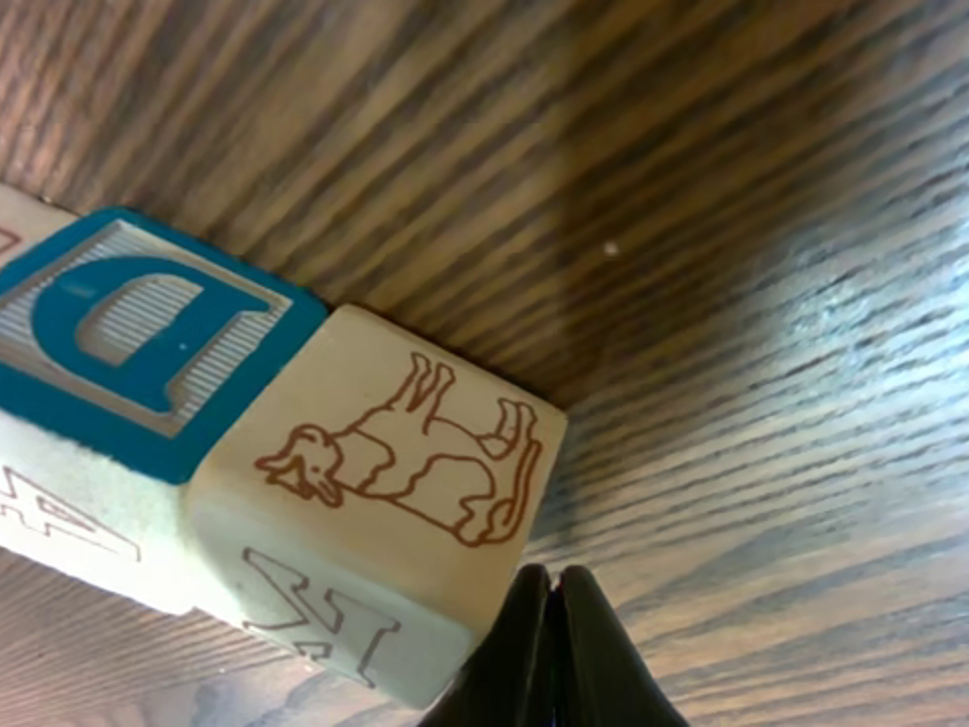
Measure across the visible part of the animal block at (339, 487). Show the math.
Physical size ≈ 3.2 cm
Edges: (229, 432), (511, 573)
Apparent size = √((511 − 229)² + (573 − 432)²) = 315 px
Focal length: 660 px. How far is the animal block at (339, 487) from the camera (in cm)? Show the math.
Distance = focal length × physical size ÷ apparent size = 660 × 3.2 ÷ 315 = 6.7 cm
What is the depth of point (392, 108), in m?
0.063
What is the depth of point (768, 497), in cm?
8.5
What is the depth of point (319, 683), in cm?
16.3
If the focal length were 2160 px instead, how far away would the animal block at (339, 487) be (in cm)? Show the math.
Distance = focal length × physical size ÷ apparent size = 2160 × 3.2 ÷ 315 = 21.9 cm
